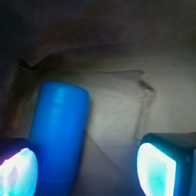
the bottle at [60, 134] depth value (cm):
8
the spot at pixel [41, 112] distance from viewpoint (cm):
8
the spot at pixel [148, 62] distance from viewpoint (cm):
11
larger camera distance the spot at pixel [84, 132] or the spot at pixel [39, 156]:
spot at pixel [84, 132]
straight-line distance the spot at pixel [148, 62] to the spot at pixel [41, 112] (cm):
9
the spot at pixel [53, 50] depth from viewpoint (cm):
10
